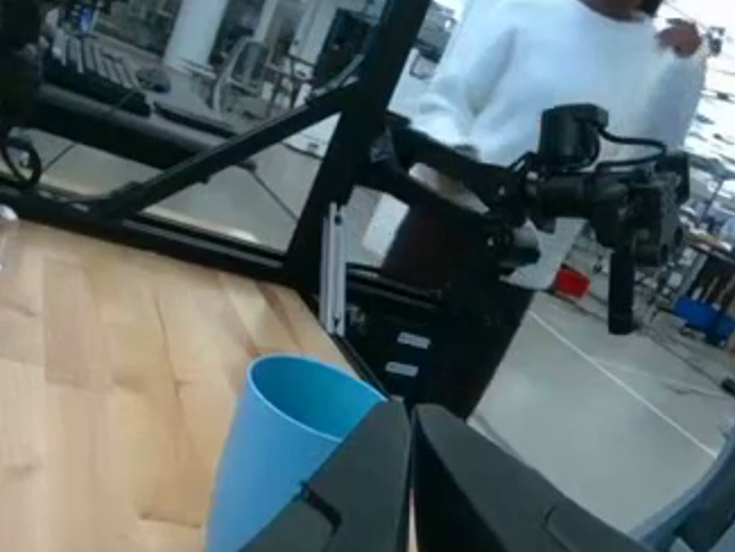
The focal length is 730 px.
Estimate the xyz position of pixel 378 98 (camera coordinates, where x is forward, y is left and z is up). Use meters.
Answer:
(0.772, -0.011, 0.184)

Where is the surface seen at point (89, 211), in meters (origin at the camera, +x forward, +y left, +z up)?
(0.698, 0.268, 0.062)

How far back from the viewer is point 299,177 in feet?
2.81

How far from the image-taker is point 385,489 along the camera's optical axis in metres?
0.07

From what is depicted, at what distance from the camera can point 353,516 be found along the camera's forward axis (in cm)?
6.9

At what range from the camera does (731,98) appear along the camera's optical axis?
4.33 m

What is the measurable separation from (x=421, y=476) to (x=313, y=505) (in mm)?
22

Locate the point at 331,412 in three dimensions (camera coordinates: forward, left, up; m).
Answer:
(0.372, 0.019, -0.070)

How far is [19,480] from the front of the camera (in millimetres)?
357

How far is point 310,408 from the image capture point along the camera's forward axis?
0.37 m

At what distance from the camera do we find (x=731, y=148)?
4339mm

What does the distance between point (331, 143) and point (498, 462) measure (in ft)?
2.40

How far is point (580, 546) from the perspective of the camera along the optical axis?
0.06m

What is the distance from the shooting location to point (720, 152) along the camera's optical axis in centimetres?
437.5
